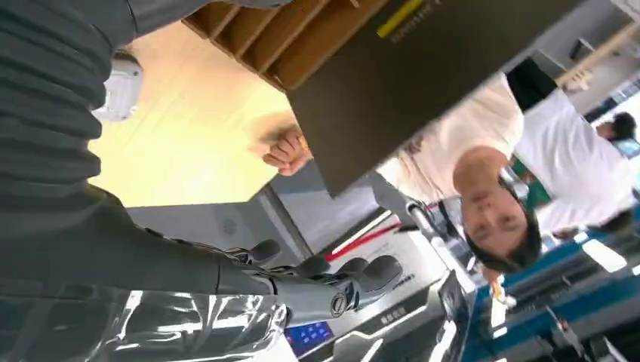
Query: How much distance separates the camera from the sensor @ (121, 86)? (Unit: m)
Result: The sensor @ (121, 86) sits about 0.339 metres away.
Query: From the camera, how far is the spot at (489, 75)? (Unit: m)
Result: It's about 0.283 metres away.
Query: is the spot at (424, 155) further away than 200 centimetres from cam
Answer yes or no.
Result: no
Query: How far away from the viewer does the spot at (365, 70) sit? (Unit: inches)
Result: It's about 14.3 inches away.
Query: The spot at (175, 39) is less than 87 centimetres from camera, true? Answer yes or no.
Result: yes
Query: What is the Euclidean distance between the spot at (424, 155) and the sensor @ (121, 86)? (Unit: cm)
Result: Roughly 80.0 centimetres.
